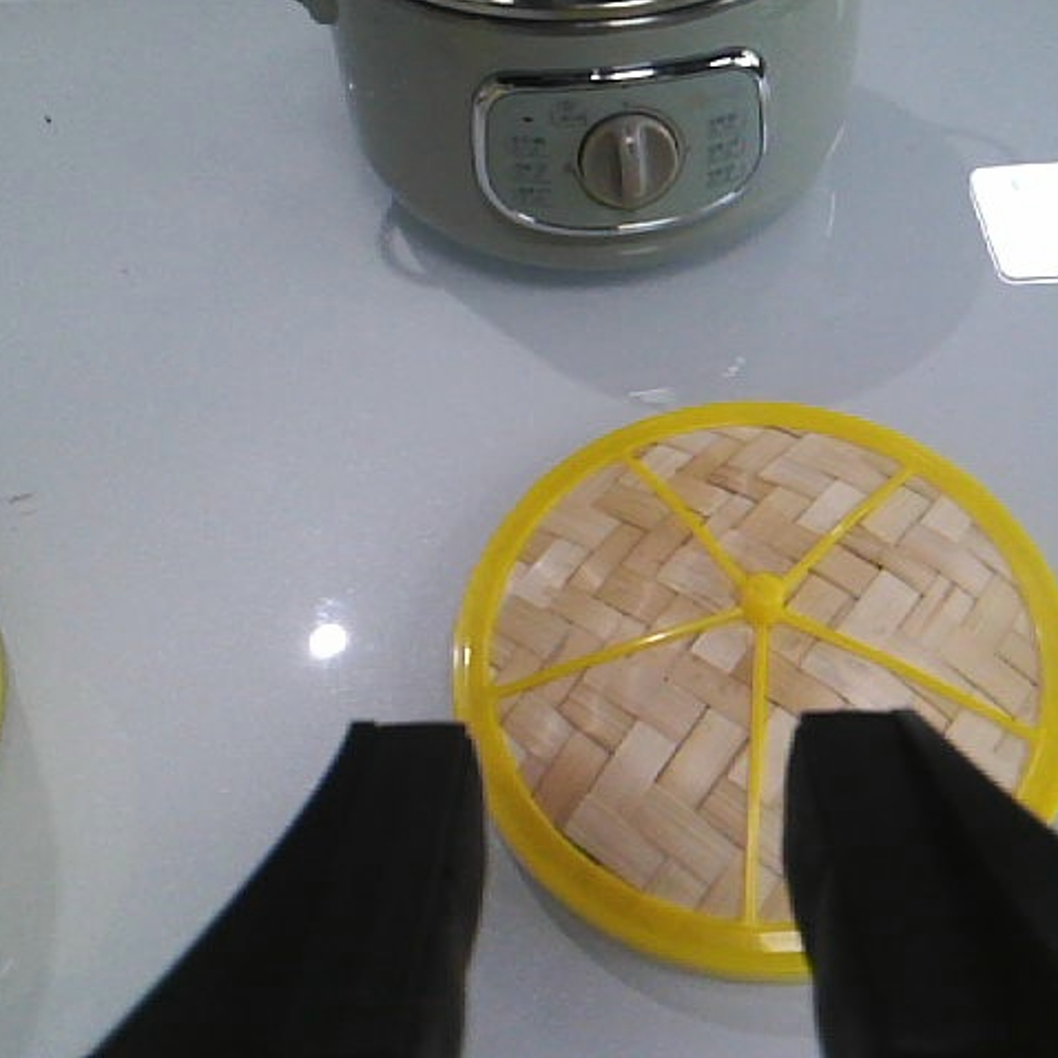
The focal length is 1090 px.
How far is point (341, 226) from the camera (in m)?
0.556
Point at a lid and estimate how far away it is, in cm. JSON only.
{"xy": [722, 572], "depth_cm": 38.5}
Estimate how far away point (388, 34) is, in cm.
43.4
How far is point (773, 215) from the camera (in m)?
0.517
